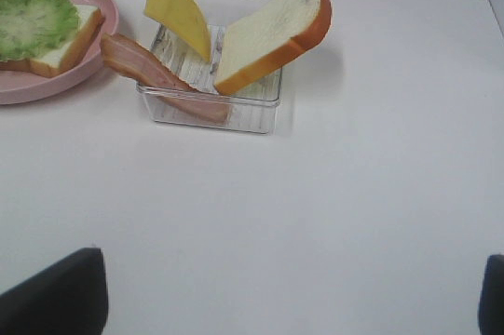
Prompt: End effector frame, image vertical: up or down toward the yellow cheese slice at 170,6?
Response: Shift up, then it points at the yellow cheese slice at 170,6.

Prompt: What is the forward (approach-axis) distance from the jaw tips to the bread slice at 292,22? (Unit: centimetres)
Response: Close to 36.2 cm.

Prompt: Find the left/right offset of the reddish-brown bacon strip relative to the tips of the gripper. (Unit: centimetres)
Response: It comes to 14.3 cm left.

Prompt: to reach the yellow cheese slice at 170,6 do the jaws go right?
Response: no

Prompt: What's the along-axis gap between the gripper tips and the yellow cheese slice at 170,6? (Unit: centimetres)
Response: The yellow cheese slice at 170,6: 41.9 cm.

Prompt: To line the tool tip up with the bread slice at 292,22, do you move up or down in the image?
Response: It has to go up to point at the bread slice at 292,22.

